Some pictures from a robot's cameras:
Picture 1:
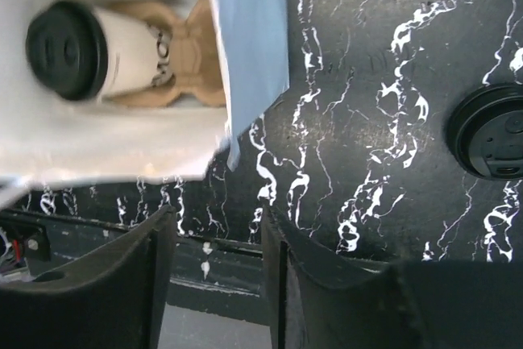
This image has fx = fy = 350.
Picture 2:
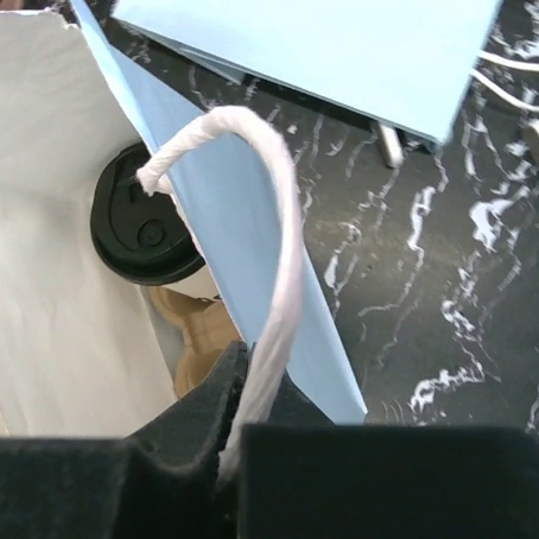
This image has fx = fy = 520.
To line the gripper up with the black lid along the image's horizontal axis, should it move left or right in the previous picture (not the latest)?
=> right
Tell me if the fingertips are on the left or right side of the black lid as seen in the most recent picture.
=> right
